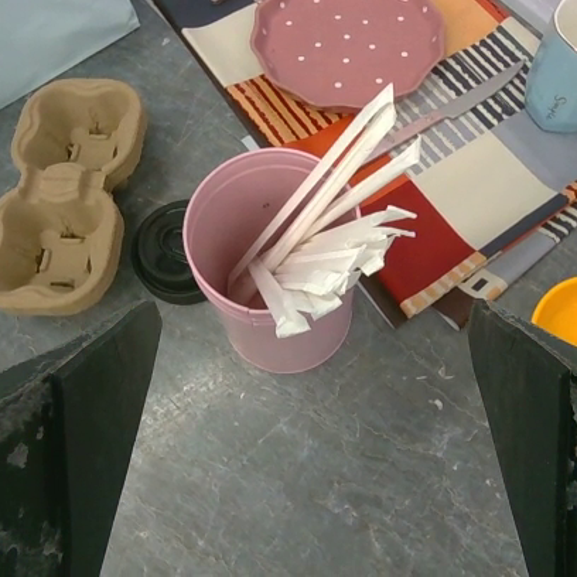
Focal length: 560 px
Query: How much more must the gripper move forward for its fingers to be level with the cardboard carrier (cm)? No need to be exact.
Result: 23 cm
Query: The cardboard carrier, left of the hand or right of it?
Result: left
